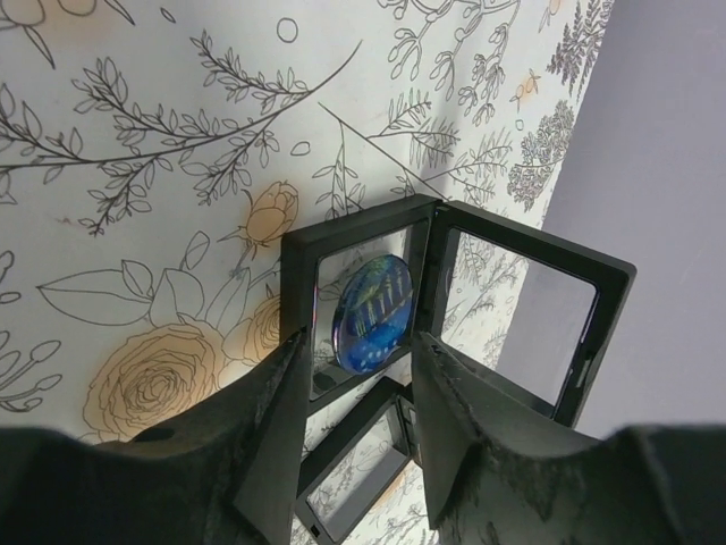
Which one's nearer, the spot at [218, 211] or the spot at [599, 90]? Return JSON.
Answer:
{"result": "spot at [218, 211]"}
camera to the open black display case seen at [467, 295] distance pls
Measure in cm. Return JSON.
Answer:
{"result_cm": 26.2}
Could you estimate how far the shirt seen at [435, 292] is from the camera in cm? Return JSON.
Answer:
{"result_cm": null}
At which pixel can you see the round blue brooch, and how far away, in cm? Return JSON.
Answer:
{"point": [377, 312], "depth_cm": 17.1}
